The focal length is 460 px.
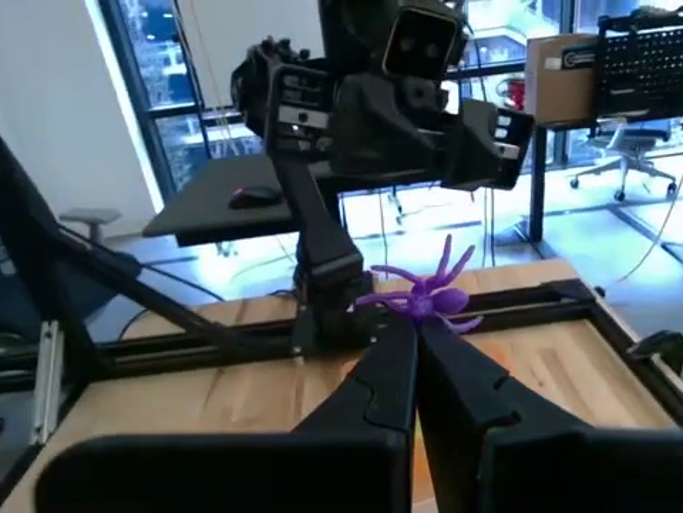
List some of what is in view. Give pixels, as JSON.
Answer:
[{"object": "purple spider trinket", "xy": [420, 297]}]

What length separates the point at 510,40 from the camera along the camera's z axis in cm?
318.7

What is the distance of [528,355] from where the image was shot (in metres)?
0.590

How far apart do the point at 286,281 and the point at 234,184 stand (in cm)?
134.1

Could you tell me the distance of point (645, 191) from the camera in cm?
304.6

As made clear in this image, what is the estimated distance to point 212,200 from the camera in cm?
116.3

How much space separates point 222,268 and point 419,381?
2.851 meters

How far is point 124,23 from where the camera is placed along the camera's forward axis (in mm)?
3257

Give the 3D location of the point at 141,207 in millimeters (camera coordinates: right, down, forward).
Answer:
(-1476, -365, 3535)

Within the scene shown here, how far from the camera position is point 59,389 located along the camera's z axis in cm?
63.2

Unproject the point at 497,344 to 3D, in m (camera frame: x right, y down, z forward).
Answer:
(0.214, 0.120, 0.618)

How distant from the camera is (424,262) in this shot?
2577 millimetres

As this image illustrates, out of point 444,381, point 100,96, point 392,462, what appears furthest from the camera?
point 100,96

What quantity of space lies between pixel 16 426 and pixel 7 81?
2.323 metres

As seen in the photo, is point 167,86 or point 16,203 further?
point 167,86

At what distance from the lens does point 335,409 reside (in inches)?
2.51

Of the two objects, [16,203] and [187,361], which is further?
[187,361]

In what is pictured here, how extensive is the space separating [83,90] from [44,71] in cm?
22.9
